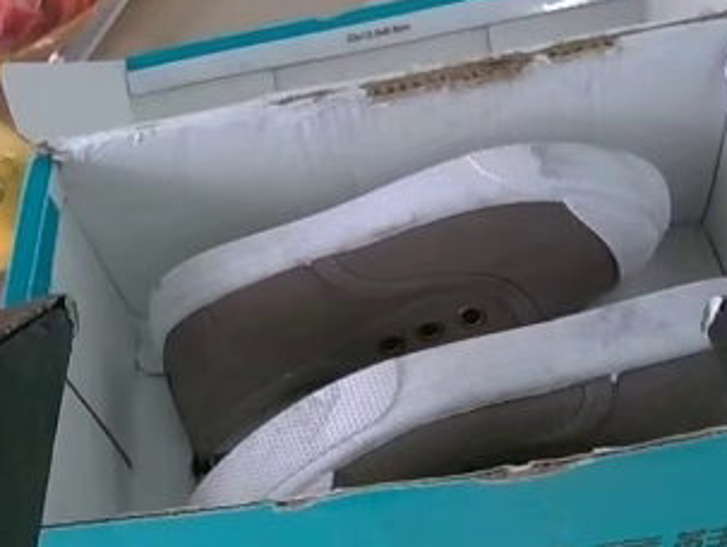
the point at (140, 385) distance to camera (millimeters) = 310
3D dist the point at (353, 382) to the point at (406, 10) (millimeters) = 124
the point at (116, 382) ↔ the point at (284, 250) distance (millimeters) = 70
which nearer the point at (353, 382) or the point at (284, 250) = point at (353, 382)
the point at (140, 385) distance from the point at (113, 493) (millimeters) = 44
